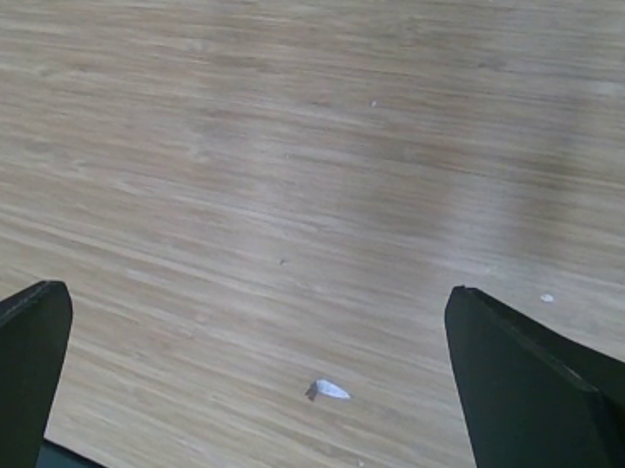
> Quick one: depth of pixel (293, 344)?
The depth is 30.8 cm.
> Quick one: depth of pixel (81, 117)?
The depth is 33.5 cm.
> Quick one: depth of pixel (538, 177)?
The depth is 25.2 cm.
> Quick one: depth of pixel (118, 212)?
The depth is 33.6 cm.
